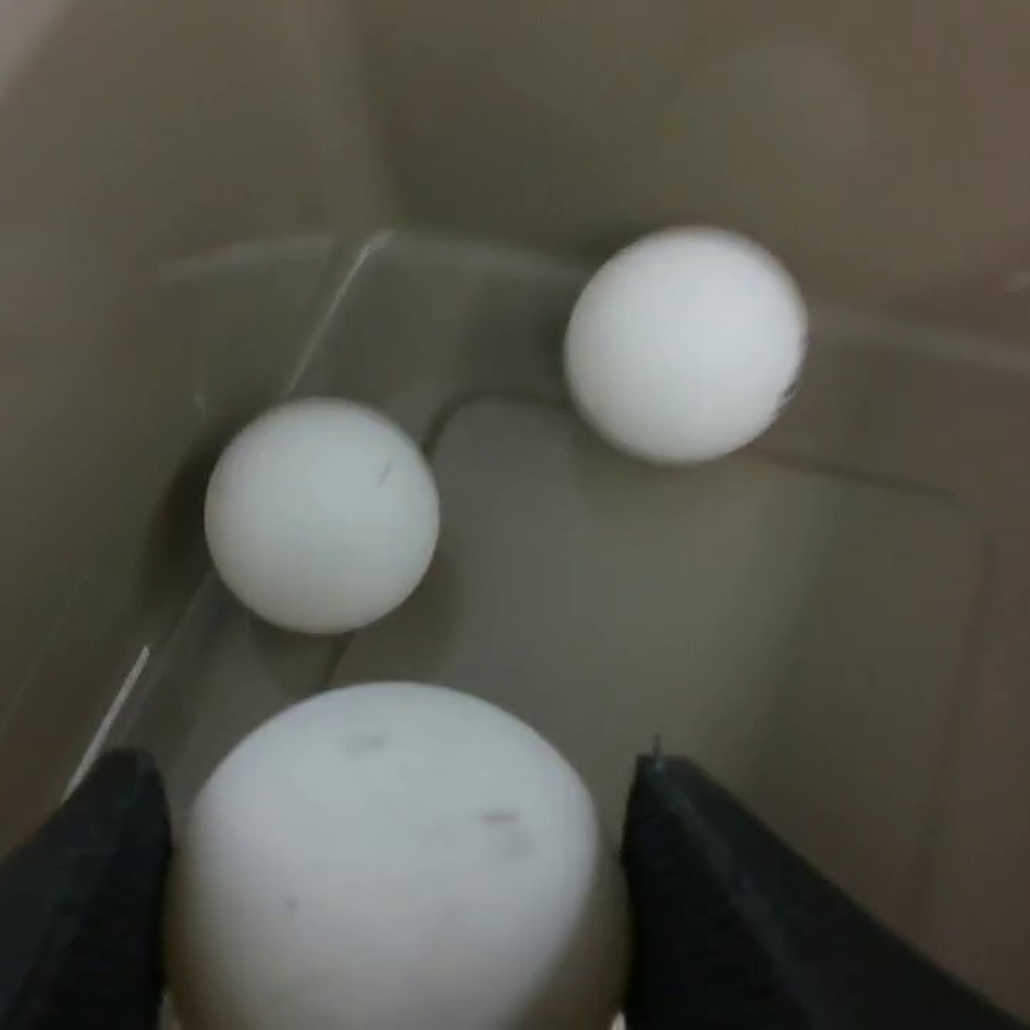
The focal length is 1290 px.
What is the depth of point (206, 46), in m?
0.232
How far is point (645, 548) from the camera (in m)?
0.247
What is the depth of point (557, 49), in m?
0.238
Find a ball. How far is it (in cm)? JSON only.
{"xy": [399, 884], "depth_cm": 9.4}
